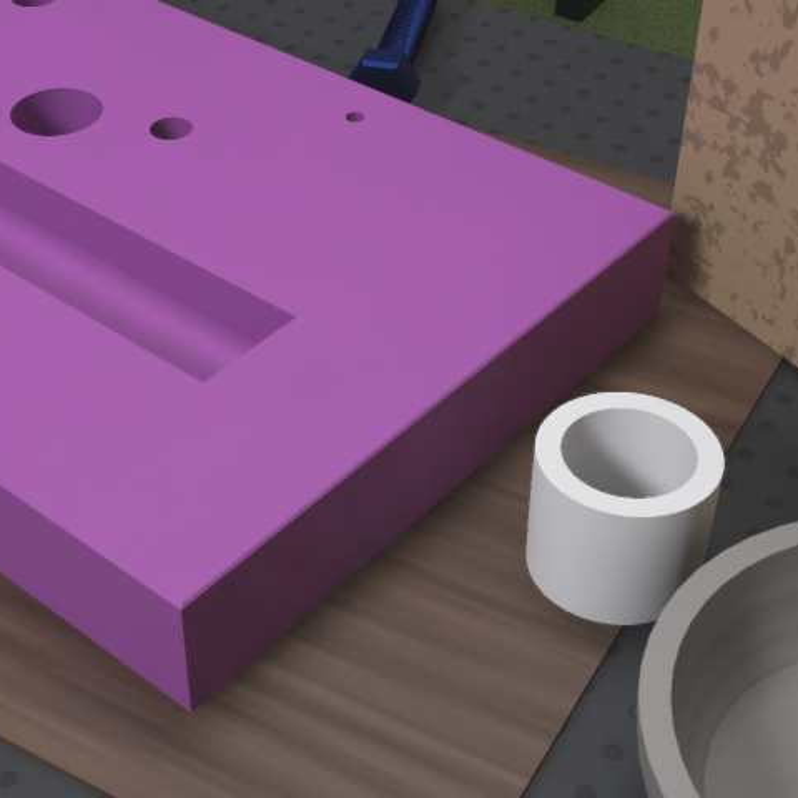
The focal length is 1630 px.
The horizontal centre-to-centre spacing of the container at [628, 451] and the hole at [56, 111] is 6.2in.
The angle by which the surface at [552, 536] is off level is 89°.
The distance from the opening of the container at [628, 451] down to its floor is 0.9in.
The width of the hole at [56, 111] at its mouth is 0.8in.
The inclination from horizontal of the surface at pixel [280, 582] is 90°.
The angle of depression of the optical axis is 40°.
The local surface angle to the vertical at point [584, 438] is 0°.
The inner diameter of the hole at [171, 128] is 0.4in.
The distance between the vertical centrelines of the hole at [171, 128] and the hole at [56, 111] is 1.1in.
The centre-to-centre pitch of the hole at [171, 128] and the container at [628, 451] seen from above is 5.3in.
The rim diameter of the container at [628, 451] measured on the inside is 0.9in.
